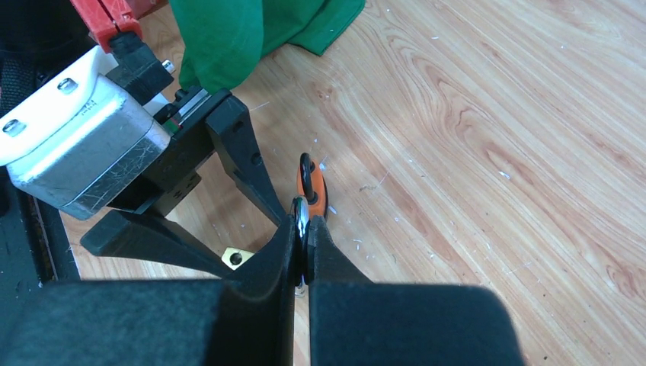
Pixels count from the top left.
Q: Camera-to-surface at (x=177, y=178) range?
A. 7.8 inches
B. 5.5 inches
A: A
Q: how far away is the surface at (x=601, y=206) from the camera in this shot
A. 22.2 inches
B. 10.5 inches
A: B
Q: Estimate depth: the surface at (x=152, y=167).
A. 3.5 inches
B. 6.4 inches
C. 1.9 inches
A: B
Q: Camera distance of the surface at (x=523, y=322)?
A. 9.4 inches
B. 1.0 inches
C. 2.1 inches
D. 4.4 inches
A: A
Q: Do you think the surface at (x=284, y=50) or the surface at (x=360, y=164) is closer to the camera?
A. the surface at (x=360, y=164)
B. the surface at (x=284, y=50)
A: A
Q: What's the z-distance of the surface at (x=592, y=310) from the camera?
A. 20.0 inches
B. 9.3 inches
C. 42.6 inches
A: B
